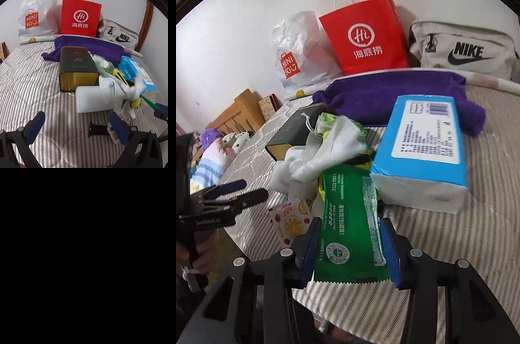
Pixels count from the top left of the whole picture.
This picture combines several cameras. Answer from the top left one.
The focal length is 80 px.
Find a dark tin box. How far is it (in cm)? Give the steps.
Position in the image: (77, 69)
Endpoints: (58, 69), (97, 69)
Size in the image = 97 − 58 = 39 px
Real size ≈ 7.5 cm
Distance = focal length × real size / size in the image = 80 × 7.5 / 39 = 15.4 cm
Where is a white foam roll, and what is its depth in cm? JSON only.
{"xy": [94, 99], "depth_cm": 13.8}
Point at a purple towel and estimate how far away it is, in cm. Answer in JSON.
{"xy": [91, 47], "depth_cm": 35.0}
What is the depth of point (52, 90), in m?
0.183
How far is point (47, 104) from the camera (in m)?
0.163
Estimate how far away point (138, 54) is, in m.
0.438
